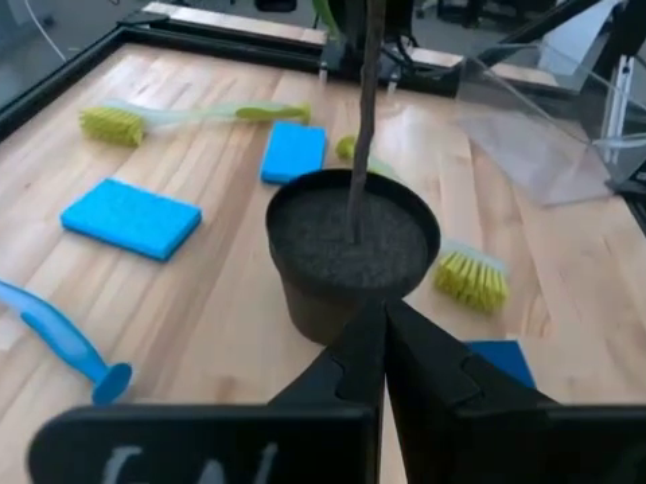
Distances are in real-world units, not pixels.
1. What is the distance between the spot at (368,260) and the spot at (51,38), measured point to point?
2940 mm
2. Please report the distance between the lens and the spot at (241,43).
701 mm
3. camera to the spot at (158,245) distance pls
378 mm
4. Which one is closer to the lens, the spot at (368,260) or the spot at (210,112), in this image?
The spot at (368,260)
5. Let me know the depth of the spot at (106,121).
483 mm
